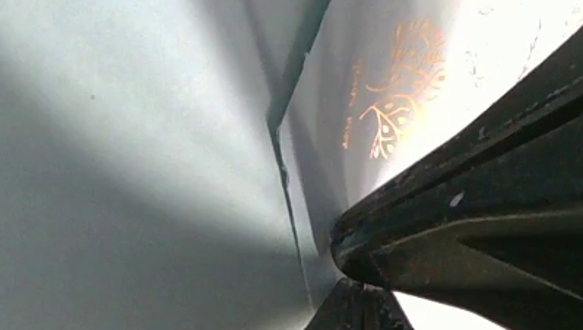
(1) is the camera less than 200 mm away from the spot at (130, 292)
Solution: Yep.
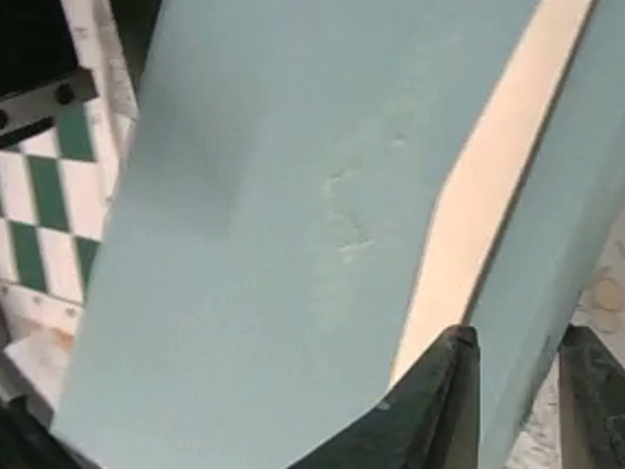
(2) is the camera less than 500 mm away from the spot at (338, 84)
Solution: Yep.
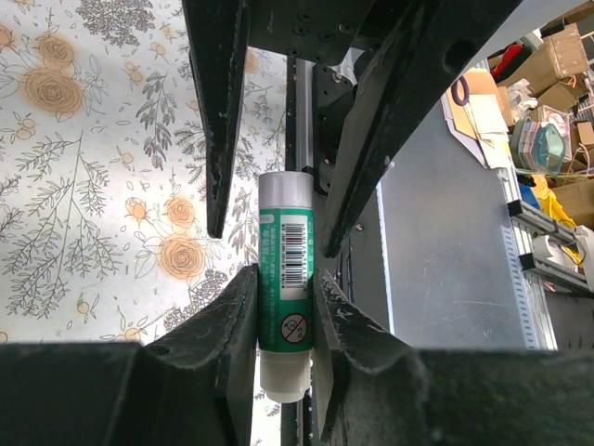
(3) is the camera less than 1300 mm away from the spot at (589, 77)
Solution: Nope.
